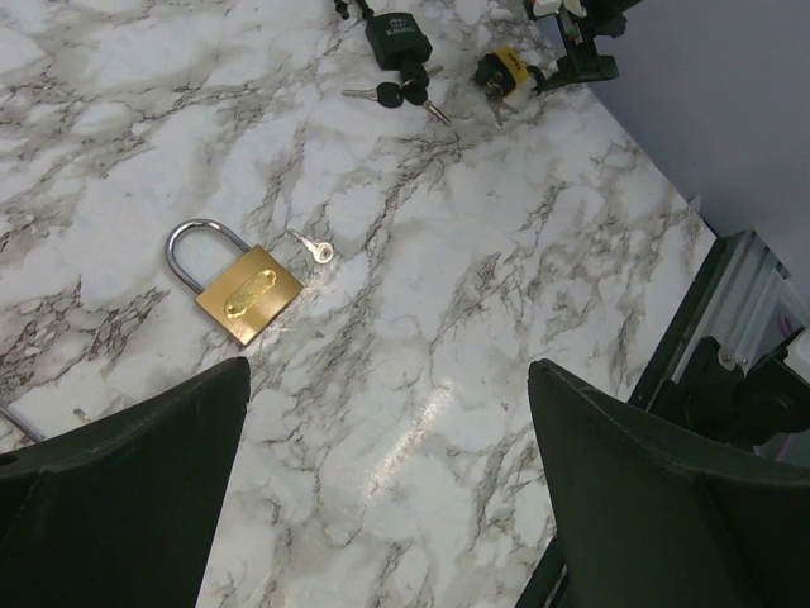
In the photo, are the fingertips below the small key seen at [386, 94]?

Yes

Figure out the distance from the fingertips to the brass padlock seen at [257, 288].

0.256 m

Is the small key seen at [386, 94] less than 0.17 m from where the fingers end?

No

